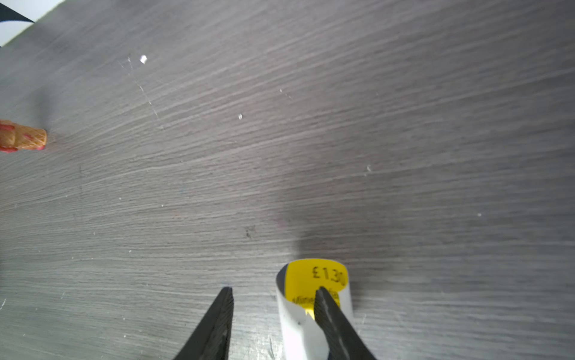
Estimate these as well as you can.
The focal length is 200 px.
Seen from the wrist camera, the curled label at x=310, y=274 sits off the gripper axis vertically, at 6 mm up.
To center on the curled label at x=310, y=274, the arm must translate right.
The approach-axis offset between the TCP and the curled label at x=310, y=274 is 7 mm.
